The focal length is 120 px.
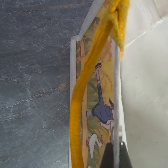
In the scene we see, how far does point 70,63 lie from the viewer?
284 mm

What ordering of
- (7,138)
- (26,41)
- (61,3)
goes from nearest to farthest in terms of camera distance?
1. (7,138)
2. (26,41)
3. (61,3)

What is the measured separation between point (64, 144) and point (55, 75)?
0.452ft

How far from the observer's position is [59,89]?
0.276 m

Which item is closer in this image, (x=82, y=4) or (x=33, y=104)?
(x=33, y=104)

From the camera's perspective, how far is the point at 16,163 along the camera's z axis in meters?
0.251

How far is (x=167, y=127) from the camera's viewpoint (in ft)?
0.601

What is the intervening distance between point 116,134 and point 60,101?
20.9cm

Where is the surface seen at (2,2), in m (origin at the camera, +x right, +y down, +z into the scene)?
(-0.157, -0.152, 0.280)

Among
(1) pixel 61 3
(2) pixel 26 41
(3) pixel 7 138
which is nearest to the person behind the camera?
(3) pixel 7 138

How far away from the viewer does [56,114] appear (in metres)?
0.270

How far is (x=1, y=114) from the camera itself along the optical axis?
0.258 metres

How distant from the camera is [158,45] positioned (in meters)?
0.167

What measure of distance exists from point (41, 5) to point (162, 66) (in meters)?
0.285

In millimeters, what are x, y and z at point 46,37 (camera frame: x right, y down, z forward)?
(-78, -96, 285)

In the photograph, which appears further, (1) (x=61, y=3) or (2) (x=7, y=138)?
(1) (x=61, y=3)

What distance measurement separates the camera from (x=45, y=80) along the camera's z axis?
0.900 ft

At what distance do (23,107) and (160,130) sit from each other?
0.853 feet

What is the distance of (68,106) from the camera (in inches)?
10.79

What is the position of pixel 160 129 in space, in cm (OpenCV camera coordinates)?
(13.6, 7.7, 19.0)

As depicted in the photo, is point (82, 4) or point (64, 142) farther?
point (82, 4)

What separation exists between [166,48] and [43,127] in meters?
0.264

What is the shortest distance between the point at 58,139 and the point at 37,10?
10.39 inches
